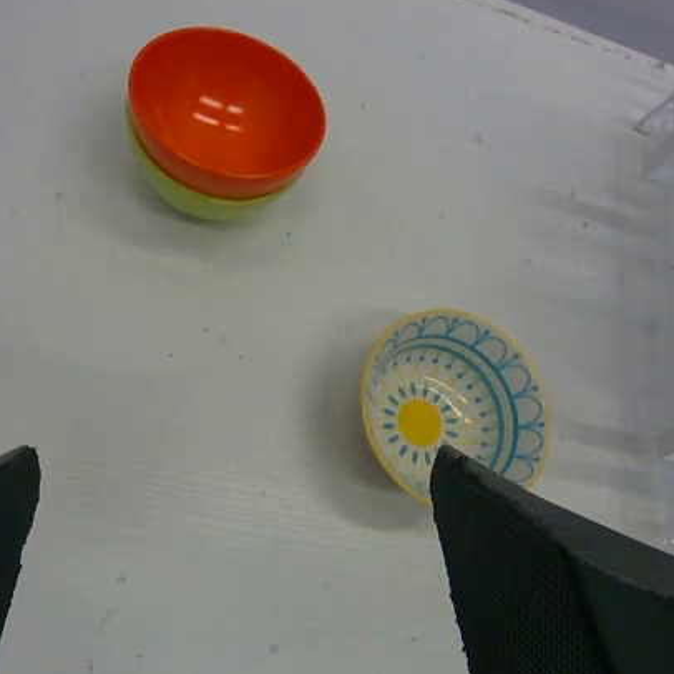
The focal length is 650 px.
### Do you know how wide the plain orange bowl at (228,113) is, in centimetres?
~11.0 centimetres.

